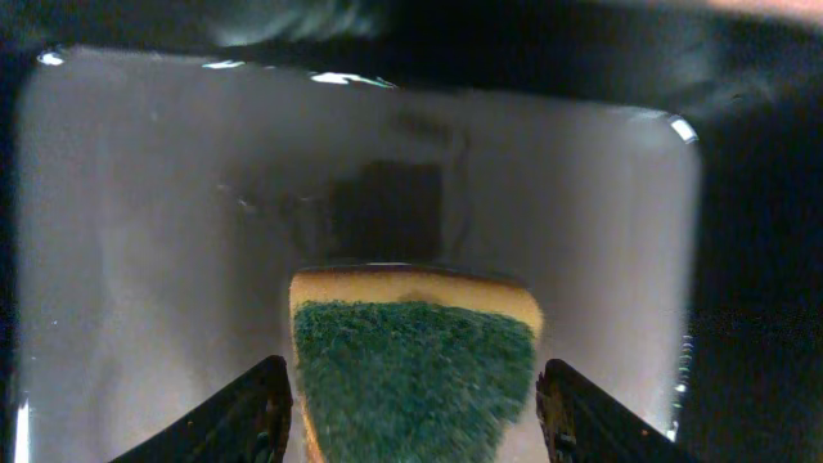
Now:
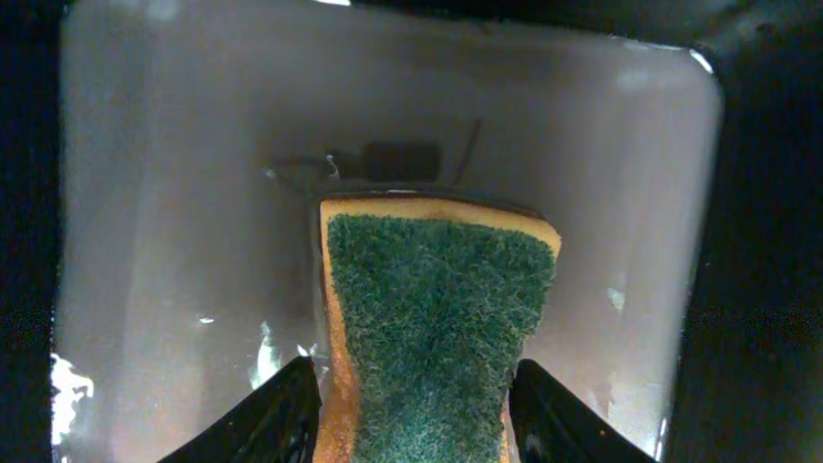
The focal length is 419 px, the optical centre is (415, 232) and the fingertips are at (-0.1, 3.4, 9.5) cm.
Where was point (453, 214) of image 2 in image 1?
[428, 295]
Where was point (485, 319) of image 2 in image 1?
[463, 409]
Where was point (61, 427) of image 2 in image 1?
out of view
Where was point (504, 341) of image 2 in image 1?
[484, 434]
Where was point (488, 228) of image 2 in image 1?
[464, 311]
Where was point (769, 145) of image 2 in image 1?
[752, 212]
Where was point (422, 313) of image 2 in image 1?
[398, 401]
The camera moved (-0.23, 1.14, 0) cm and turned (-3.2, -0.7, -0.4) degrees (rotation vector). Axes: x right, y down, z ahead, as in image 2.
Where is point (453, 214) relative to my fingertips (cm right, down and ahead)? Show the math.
Match in image 1: (428, 295)
Lens distortion: small
With the camera's turn undone = (428, 295) rotated by (3.2, 0.7, 0.4) degrees = (433, 271)
Shift in y = 271 - 214 = 57 px
Pixels from centre = 271 - 232 = 39 px
Depth = (focal length · move down - pixels from centre · move ahead) / shift = (419 · 1.14 - 39 · 0) / 57 = (477.66 - 0) / 57 = 477.66 / 57 = 8.4 cm
Right of the camera = (x - centre x) · depth / focal length = (453 - 415) · 8.4 / 419 = 0.8 cm
Down from the camera = (y - centre y) · depth / focal length = (214 - 232) · 8.4 / 419 = -0.4 cm
From the fingertips = (right, down, depth) - fingertips = (0.8, -0.4, 8.4) - (-0.1, 3.4, 9.5) = (0.9, -3.8, -1.1) cm
Between the fingers? no
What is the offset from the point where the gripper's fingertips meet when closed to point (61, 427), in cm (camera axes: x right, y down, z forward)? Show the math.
Match in image 1: out of view, so can't triangulate
Estimated depth ≈ 11.1 cm
Right of the camera = (x - centre x) · depth / focal length = (61 - 415) · 11.1 / 419 = -9.4 cm
Down from the camera = (y - centre y) · depth / focal length = (427 - 232) · 11.1 / 419 = 5.2 cm
From the fingertips = (right, down, depth) - fingertips = (-9.4, 5.2, 11.1) - (-0.1, 3.4, 9.5) = (-9.3, 1.8, 1.6) cm
Between the fingers? no
